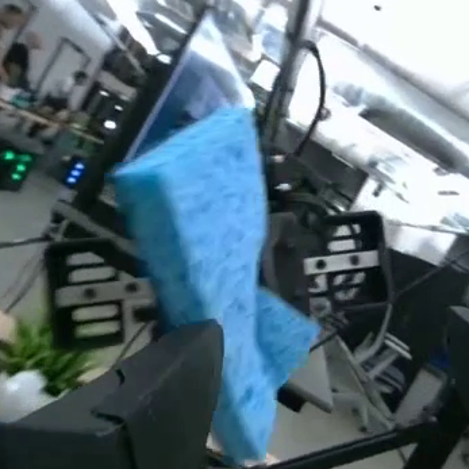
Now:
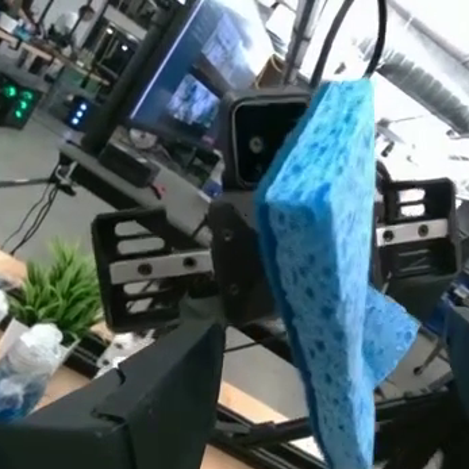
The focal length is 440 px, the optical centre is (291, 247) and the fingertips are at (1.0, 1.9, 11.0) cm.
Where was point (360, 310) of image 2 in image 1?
[247, 304]
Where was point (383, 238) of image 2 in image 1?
[315, 266]
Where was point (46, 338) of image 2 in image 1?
[30, 382]
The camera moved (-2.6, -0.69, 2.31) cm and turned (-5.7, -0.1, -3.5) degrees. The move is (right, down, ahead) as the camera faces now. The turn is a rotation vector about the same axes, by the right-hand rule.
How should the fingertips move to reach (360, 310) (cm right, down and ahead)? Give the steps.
In image 1: (247, 304)
Lens distortion: small
Without the rotation = (247, 304) rotated by (5.7, 0.1, 3.5) degrees = (246, 257)
Shift in x = 246 − 360 = -114 px
Pixels from centre = 246 − 291 = -45 px
Depth = (focal length × move right − pixels from centre × move ahead) ÷ shift = (440 × (-2.6) − (-45) × 2.31) ÷ (-114) = (-1144 − (-103.95)) ÷ (-114) = -1040.05 ÷ (-114) = 9.1 cm
Right of the camera = (x − centre x) × depth ÷ focal length = (360 − 291) × 9.1 ÷ 440 = 1.4 cm
Down from the camera = (y − centre y) × depth ÷ focal length = (310 − 247) × 9.1 ÷ 440 = 1.3 cm
Offset = (right, down, depth) − fingertips = (1.4, 1.3, 9.1) − (1.0, 1.9, 11.0) = (0.4, -0.6, -1.9) cm
Is that point where the fingertips would close? maybe
